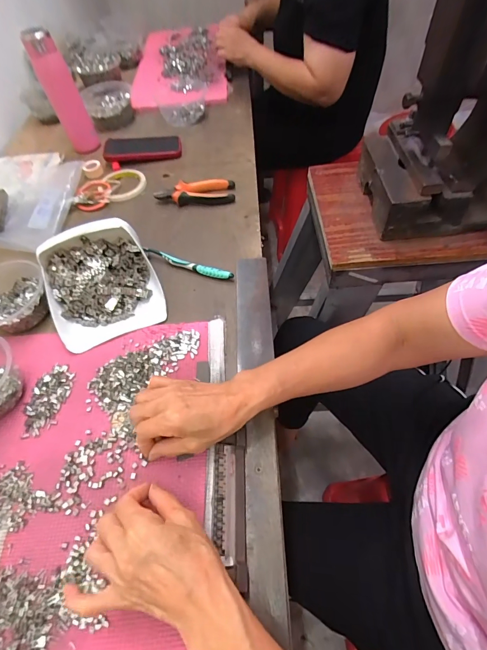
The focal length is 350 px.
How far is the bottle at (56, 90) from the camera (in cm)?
73.5
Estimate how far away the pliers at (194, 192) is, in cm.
65.9
